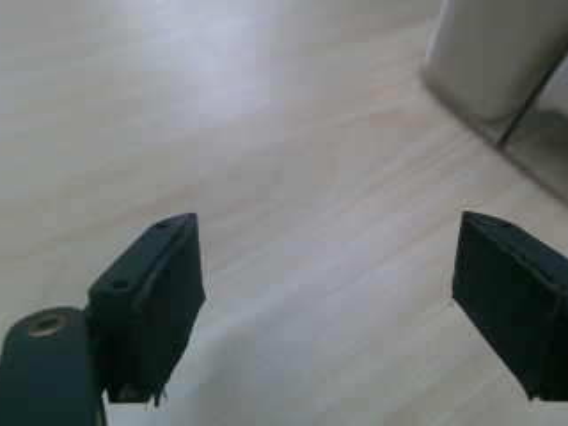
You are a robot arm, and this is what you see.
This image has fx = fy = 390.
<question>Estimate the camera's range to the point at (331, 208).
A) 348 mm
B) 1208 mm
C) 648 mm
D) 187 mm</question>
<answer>D) 187 mm</answer>
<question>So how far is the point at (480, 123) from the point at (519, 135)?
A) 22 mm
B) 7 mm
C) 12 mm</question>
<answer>A) 22 mm</answer>
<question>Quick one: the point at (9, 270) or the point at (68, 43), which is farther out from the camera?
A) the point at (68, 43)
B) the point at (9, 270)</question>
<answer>A) the point at (68, 43)</answer>
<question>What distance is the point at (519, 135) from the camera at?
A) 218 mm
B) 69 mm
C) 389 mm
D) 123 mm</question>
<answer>A) 218 mm</answer>
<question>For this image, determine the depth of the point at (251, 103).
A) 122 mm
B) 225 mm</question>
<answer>B) 225 mm</answer>
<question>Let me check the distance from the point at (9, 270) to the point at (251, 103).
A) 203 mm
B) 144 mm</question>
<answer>B) 144 mm</answer>
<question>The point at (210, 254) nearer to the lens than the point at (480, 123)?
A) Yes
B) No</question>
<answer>A) Yes</answer>
